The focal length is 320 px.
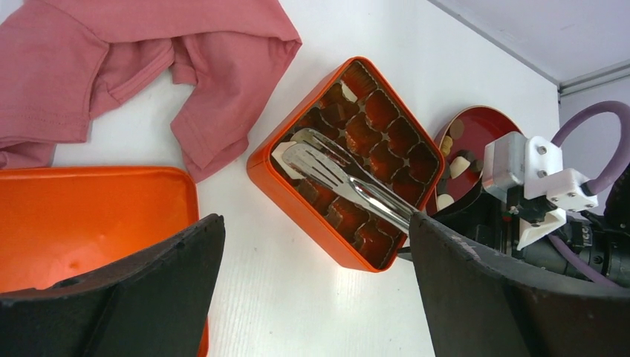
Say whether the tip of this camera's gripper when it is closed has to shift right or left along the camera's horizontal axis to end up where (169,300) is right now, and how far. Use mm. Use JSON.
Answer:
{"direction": "left", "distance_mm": 42}

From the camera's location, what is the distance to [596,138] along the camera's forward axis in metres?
0.726

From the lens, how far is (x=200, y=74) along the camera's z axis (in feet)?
1.034

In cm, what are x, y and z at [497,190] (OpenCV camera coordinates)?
(11.6, 0.7, 20.9)

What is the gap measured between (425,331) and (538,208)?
0.988 feet

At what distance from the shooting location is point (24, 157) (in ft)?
0.785

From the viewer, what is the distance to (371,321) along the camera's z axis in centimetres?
39.1

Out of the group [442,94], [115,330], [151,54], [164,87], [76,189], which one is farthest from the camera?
[442,94]

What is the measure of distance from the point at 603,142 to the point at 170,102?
880mm

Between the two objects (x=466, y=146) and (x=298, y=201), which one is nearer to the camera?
(x=298, y=201)

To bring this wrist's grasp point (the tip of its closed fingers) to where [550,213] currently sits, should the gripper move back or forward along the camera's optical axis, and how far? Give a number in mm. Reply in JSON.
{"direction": "forward", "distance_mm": 50}

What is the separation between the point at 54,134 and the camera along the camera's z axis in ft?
0.818

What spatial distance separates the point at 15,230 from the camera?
0.780 ft

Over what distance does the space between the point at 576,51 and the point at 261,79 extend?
709 millimetres

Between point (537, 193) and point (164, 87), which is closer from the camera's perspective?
point (537, 193)

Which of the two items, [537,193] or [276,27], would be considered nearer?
[537,193]

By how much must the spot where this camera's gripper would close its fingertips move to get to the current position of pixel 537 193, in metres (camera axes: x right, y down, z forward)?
(0.131, -0.011, 0.039)

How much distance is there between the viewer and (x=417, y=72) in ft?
1.624

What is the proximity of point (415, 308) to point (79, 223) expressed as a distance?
391mm

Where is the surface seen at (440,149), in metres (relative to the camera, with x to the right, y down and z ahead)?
(0.179, -0.045, 0.475)

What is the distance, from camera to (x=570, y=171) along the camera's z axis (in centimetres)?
18.4

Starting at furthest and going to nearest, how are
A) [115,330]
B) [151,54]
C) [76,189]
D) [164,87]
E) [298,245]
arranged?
1. [298,245]
2. [164,87]
3. [151,54]
4. [76,189]
5. [115,330]

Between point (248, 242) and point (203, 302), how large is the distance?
21.1 centimetres

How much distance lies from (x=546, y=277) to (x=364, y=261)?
0.854 ft

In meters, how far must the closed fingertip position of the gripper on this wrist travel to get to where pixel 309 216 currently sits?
0.170

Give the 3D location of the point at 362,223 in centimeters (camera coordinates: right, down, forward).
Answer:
(4.6, 4.8, 35.1)

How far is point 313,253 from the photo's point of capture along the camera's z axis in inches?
14.30
